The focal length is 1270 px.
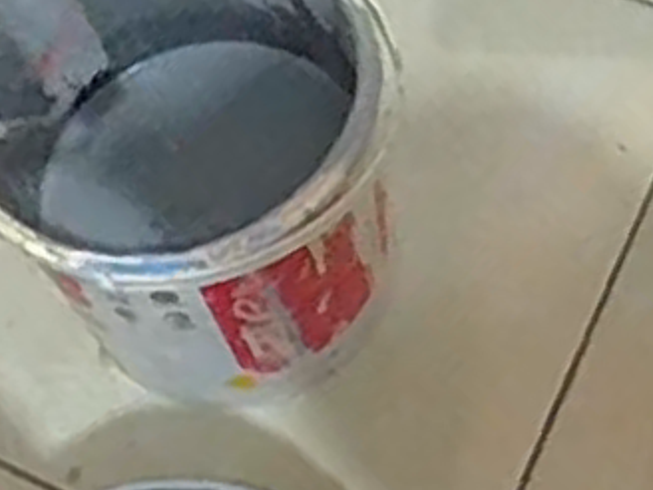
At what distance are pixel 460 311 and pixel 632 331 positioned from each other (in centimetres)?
9.0

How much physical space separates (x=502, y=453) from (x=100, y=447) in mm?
203

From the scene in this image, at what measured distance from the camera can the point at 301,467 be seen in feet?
2.079

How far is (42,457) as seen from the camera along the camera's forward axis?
2.152 ft

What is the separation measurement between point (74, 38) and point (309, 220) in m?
0.113

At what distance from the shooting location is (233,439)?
64.3 centimetres

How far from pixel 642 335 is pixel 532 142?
126 mm

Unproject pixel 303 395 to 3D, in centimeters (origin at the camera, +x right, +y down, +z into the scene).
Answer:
(-1.1, 7.7, 65.3)

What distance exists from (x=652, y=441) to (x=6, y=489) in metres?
0.323

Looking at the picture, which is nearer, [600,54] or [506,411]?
[506,411]

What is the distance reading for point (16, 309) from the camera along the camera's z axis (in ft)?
2.298

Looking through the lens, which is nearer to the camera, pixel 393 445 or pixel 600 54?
pixel 393 445

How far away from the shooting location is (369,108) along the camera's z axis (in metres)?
0.512

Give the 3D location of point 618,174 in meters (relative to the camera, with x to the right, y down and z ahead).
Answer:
(0.159, -0.038, 0.683)

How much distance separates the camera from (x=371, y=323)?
0.667m

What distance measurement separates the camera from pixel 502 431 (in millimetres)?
642

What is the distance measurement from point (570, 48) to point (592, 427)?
0.718 ft

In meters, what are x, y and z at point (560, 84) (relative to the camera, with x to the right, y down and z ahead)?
(0.133, -0.091, 0.713)

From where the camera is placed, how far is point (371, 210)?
58.7 centimetres

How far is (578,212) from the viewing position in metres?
0.682
